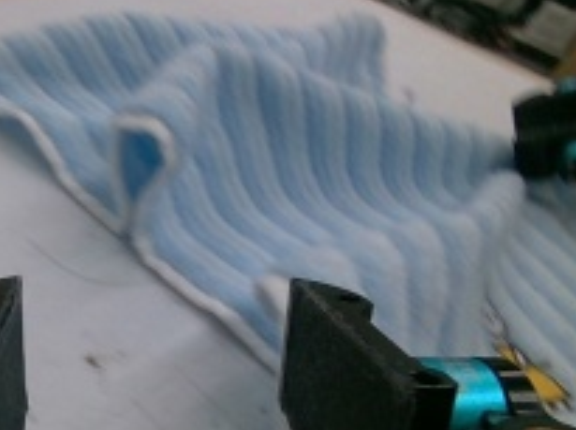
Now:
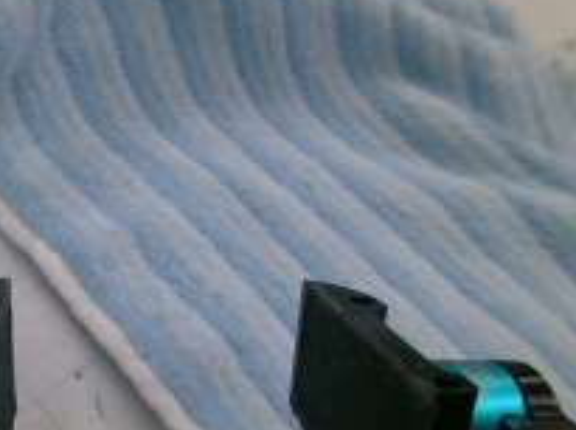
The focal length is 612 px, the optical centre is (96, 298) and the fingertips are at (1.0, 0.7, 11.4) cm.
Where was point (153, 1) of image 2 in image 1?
[257, 121]
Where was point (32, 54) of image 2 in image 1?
[182, 159]
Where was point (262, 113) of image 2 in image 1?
[333, 204]
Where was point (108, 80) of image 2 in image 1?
[228, 179]
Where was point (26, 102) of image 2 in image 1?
[178, 197]
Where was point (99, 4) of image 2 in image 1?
[221, 123]
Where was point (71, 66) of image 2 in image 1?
[204, 169]
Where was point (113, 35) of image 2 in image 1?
[231, 145]
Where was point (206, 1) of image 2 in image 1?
[295, 120]
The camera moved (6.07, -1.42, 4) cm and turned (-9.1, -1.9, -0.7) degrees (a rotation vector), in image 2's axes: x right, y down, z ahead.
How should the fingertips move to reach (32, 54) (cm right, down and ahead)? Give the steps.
Match in image 1: (182, 159)
Lens distortion: small
Corrected for the turn = (182, 159) rotated by (9.1, 1.9, 0.7) degrees = (210, 52)
Disparity in x = 210 - 32 = 178 px
Pixels from centre = 210 - 96 = 114 px
Depth = (focal length · move right - pixels from centre · move ahead) / disparity = (612 · 6.07 - 114 · 4) / 178 = (3714.84 - 456) / 178 = 3258.84 / 178 = 18.3 cm
Right of the camera = (x - centre x) · depth / focal length = (32 - 96) · 18.3 / 612 = -1.9 cm
Down from the camera = (y - centre y) · depth / focal length = (54 - 298) · 18.3 / 612 = -7.3 cm
From the fingertips = (right, down, depth) - fingertips = (-1.9, -7.3, 18.3) - (1.0, 0.7, 11.4) = (-2.9, -8.0, 6.9) cm
Between the fingers? no
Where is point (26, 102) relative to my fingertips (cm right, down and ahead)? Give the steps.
Match in image 1: (178, 197)
Lens distortion: small
Corrected for the turn = (178, 197) rotated by (9.1, 1.9, 0.7) degrees = (204, 94)
Disparity in x = 204 - 26 = 178 px
Pixels from centre = 204 - 96 = 108 px
Depth = (focal length · move right - pixels from centre · move ahead) / disparity = (612 · 6.07 - 108 · 4) / 178 = (3714.84 - 432) / 178 = 3282.84 / 178 = 18.4 cm
Right of the camera = (x - centre x) · depth / focal length = (26 - 96) · 18.4 / 612 = -2.1 cm
Down from the camera = (y - centre y) · depth / focal length = (102 - 298) · 18.4 / 612 = -5.9 cm
From the fingertips = (right, down, depth) - fingertips = (-2.1, -5.9, 18.4) - (1.0, 0.7, 11.4) = (-3.1, -6.6, 7.0) cm
Between the fingers? no
